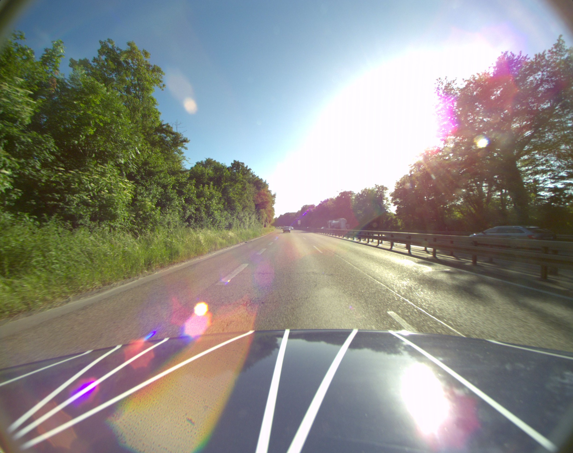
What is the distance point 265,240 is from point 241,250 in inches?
352

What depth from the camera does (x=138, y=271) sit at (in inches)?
258

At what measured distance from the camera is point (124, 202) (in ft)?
29.6

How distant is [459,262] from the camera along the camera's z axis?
8610 mm

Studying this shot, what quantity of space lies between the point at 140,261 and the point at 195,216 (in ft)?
39.5

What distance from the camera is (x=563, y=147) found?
1848cm

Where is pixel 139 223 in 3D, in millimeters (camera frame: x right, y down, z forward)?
(-7606, -244, 10303)

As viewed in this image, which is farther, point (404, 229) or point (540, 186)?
point (404, 229)

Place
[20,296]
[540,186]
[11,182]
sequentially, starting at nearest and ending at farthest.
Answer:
[20,296]
[11,182]
[540,186]

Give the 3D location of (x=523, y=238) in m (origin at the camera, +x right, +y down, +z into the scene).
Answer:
(14.88, 0.60, 12.70)

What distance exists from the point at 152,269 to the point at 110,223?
368 cm

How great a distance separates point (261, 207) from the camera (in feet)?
201

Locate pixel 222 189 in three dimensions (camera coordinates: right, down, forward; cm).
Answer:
(-774, -476, 2411)

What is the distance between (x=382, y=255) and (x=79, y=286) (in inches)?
448

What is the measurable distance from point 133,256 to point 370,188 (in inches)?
2218

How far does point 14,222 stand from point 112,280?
12.8ft

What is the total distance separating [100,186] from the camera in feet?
27.8

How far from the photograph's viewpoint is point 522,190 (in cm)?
1917

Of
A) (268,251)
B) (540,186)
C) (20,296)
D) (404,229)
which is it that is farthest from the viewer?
(404,229)

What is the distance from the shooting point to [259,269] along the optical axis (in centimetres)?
802

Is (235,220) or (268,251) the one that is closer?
(268,251)

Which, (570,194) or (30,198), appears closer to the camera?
(30,198)

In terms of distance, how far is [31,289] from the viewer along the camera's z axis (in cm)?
411
